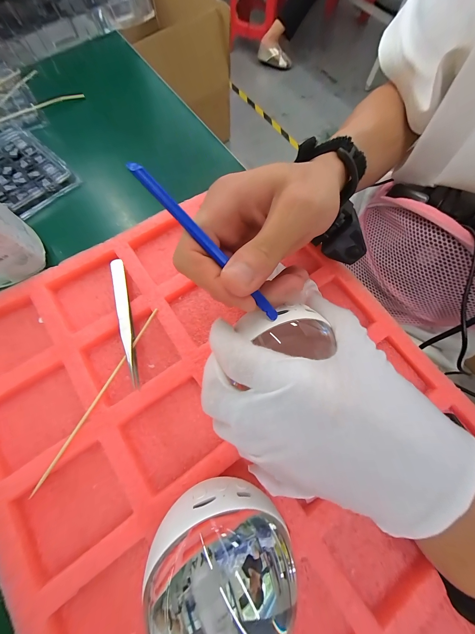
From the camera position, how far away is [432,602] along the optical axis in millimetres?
143

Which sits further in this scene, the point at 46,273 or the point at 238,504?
the point at 46,273

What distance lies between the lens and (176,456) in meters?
0.172

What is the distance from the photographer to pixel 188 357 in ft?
0.599

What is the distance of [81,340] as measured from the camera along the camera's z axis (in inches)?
7.25

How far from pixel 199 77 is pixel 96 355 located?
4.721ft

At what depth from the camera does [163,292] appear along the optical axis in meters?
0.201

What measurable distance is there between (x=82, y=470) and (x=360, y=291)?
0.878 ft

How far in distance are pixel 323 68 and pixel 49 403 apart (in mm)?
2537

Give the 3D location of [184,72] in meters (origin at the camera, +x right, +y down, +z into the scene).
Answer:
(-0.238, -1.094, 1.014)

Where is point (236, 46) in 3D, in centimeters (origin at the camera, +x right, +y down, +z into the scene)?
(-1.0, -183.1, 153.8)

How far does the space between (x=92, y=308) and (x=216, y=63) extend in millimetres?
1435

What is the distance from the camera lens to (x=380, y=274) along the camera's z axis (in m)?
0.295

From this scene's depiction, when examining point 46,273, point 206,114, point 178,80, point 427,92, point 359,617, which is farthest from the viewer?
point 206,114

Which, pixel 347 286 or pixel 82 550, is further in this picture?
pixel 347 286

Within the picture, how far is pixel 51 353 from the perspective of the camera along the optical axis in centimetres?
18.0

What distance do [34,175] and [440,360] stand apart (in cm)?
59.1

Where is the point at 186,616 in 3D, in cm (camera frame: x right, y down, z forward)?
(-1.7, 10.3, 7.8)

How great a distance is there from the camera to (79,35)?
345mm

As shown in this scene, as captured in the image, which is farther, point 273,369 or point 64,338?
point 64,338

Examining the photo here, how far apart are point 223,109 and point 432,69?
1.344m

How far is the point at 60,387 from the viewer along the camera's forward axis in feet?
0.601

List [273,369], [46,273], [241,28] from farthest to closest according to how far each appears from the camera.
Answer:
[241,28] → [46,273] → [273,369]
